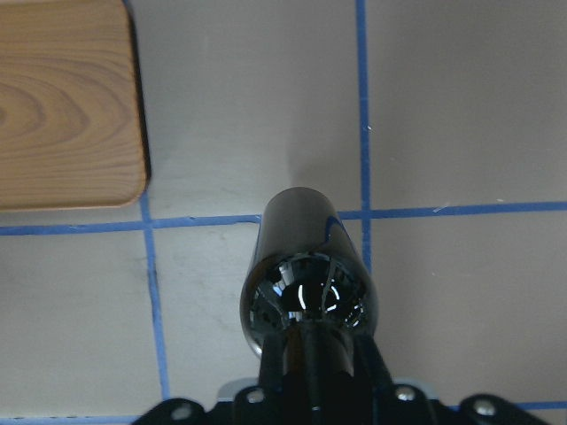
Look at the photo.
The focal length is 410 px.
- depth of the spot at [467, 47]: 41.5cm.
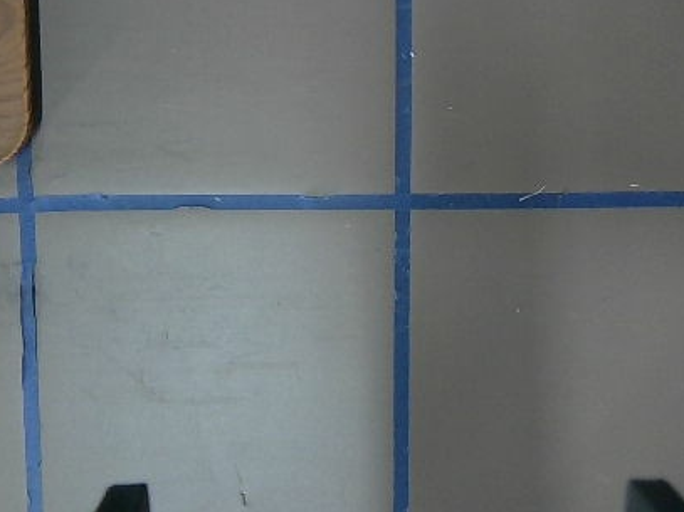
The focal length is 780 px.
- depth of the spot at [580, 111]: 48.6cm.
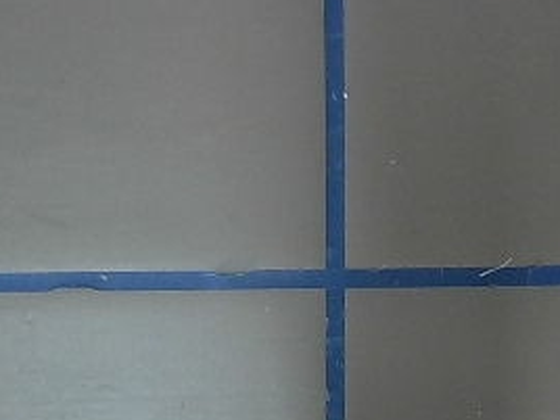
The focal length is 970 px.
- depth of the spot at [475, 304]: 49.2cm.
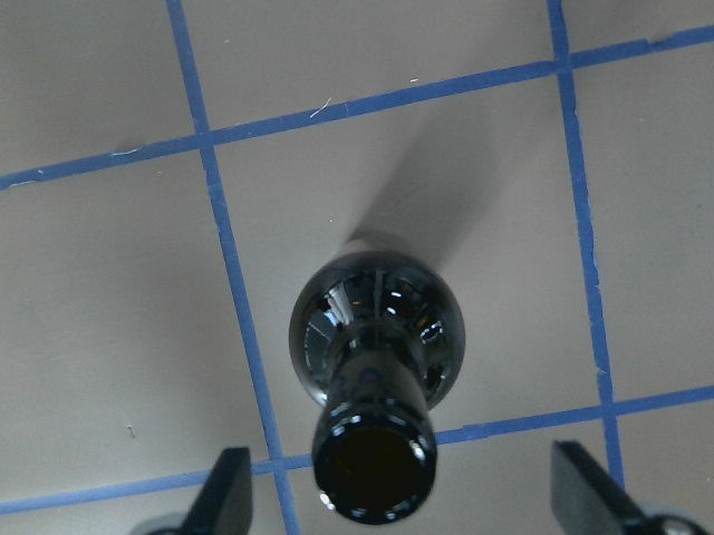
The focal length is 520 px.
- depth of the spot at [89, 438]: 38.3cm.
